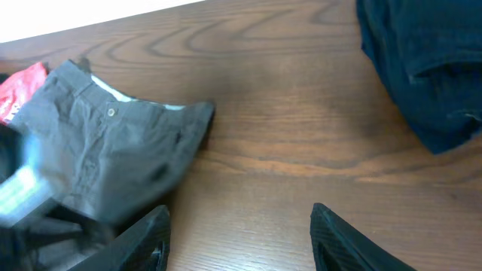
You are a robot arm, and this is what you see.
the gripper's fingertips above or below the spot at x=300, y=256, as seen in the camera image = above
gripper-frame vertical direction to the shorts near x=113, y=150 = down
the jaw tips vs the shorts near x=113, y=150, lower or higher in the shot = lower
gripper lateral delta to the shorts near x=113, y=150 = left: 22.3 cm
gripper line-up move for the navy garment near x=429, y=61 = right: 17.5 cm and up: 4.0 cm
